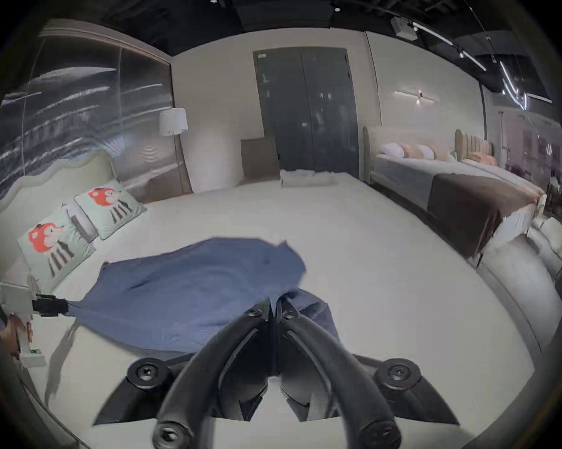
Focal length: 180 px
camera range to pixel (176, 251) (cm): 44
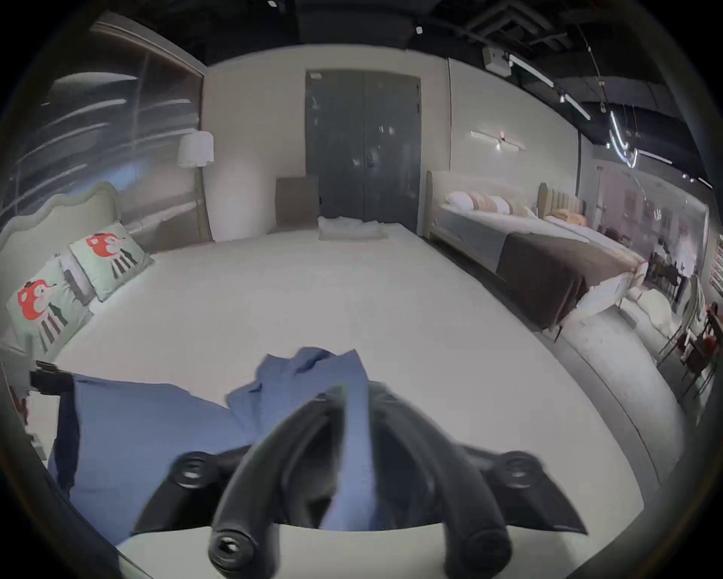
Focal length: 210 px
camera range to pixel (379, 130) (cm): 215
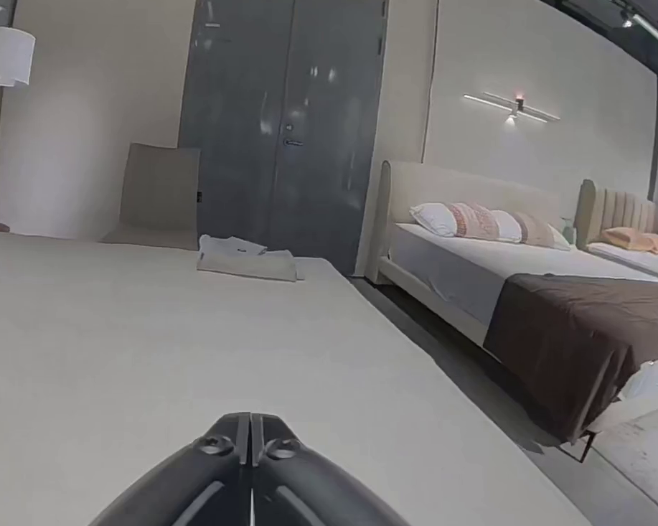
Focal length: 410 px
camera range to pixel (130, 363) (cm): 57
